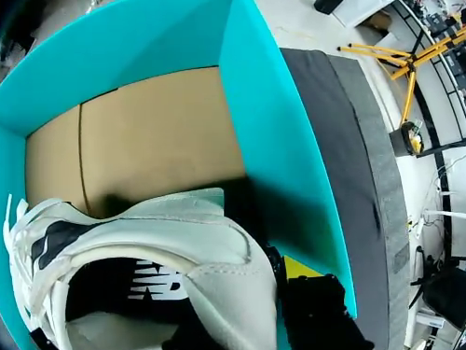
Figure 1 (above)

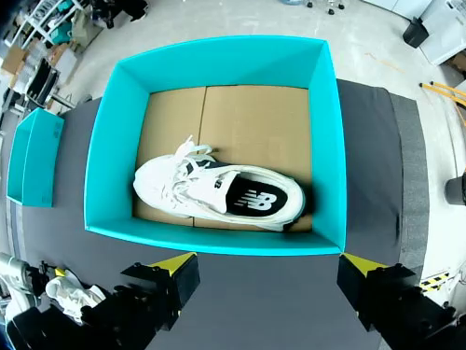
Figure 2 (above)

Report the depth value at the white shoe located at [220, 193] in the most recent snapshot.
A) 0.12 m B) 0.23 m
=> B)
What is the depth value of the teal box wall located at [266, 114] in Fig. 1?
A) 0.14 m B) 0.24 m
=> A)
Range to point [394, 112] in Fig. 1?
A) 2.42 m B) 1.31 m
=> B)
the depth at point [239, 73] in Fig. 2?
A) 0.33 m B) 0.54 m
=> A)
